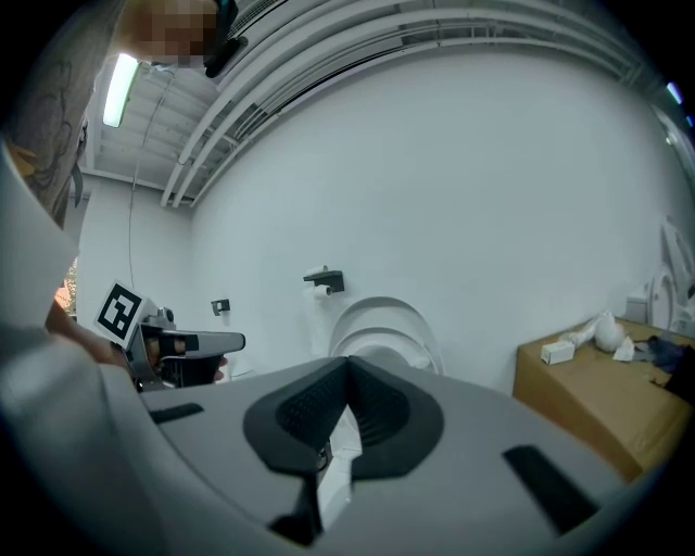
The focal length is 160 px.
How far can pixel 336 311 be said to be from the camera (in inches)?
31.57

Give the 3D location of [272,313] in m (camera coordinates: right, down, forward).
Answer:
(-0.485, 0.242, 1.008)

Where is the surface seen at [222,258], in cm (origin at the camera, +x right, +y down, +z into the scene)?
(-117.4, -16.5, 133.4)

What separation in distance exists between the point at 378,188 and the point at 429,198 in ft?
0.787

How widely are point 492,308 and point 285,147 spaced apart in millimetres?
1597

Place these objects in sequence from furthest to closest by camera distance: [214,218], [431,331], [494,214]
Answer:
[214,218] > [494,214] > [431,331]

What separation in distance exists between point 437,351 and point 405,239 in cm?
45.2

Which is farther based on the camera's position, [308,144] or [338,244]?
[308,144]

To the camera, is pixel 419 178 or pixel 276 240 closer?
pixel 419 178

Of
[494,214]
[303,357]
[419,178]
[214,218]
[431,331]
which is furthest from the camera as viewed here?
[214,218]

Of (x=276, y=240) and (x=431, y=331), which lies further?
(x=276, y=240)

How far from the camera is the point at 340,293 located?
0.794 m

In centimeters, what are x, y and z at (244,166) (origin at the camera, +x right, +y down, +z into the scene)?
(-97.1, -105.4, 125.3)

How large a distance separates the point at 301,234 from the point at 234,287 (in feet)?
2.724

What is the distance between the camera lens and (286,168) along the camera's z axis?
98.9cm

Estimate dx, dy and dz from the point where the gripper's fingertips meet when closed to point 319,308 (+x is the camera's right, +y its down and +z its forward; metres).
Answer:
(-0.110, 0.093, 0.611)

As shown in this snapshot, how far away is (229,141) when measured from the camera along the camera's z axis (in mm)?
1101

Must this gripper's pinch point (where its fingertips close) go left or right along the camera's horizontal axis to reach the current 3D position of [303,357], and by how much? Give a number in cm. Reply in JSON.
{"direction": "left", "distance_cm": 24.4}

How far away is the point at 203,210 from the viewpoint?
167.6cm

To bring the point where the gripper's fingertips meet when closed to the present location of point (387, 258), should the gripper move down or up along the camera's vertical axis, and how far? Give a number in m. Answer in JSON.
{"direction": "up", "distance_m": 0.129}

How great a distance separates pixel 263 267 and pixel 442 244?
1055 mm

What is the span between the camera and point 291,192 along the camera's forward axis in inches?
37.45

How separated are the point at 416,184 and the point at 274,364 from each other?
1358 millimetres

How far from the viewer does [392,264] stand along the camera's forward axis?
2.255 feet

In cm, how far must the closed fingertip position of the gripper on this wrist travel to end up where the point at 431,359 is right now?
44.5

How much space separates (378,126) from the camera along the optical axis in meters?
0.709

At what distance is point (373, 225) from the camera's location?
72.8 cm
